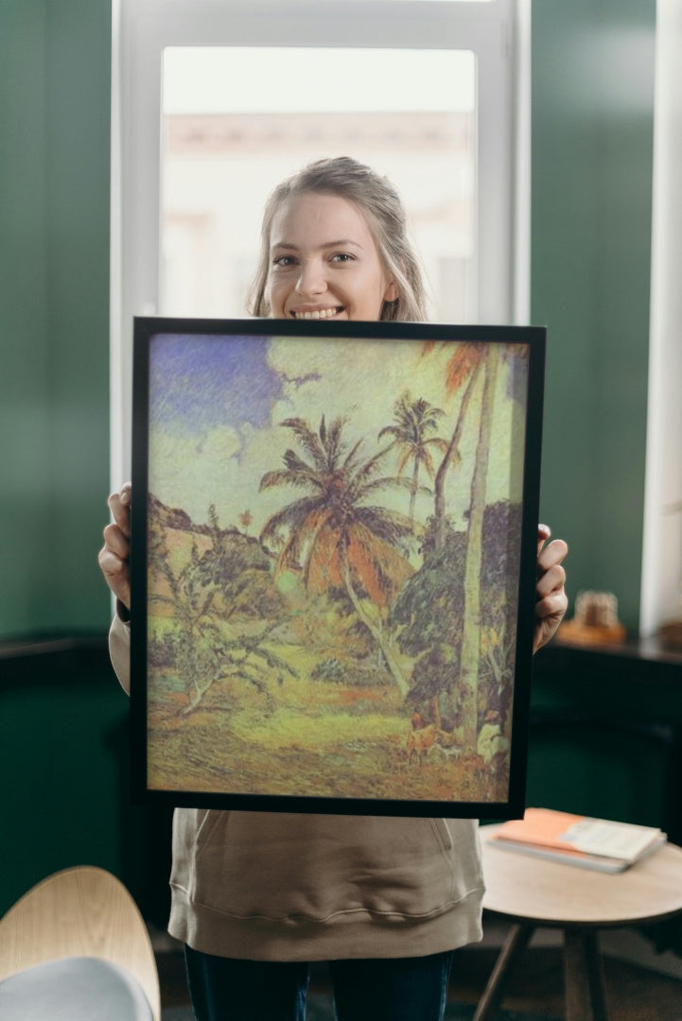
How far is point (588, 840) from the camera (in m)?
1.948
